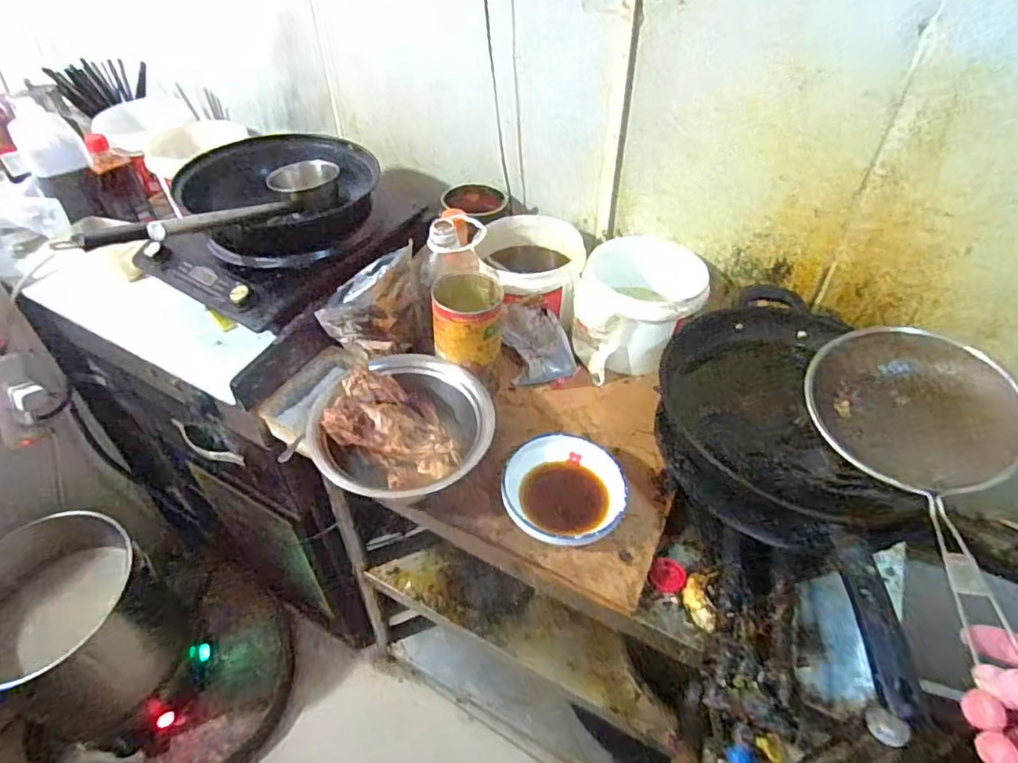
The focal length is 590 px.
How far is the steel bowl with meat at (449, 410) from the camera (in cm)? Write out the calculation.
Edges: (305, 427), (496, 427)
Real size ~ 26.4 cm
Size in pixels = 496 - 305 = 191 px
Depth = focal length * real size / size in pixels = 590 * 26.4 / 191 = 81.5 cm
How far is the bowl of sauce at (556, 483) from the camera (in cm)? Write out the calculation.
Edges: (500, 490), (628, 490)
Real size ~ 16.7 cm
Size in pixels = 628 - 500 = 128 px
Depth = focal length * real size / size in pixels = 590 * 16.7 / 128 = 77.0 cm
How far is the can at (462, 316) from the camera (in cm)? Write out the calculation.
Edges: (471, 271), (472, 372)
Real size ~ 14.8 cm
Size in pixels = sqrt((472 - 471)**2 + (372 - 271)**2) = 101 px
Depth = focal length * real size / size in pixels = 590 * 14.8 / 101 = 86.5 cm
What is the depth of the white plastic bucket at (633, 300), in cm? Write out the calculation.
Edges: (639, 234), (639, 376)
Real size ~ 23.7 cm
Size in pixels = 376 - 234 = 142 px
Depth = focal length * real size / size in pixels = 590 * 23.7 / 142 = 98.5 cm
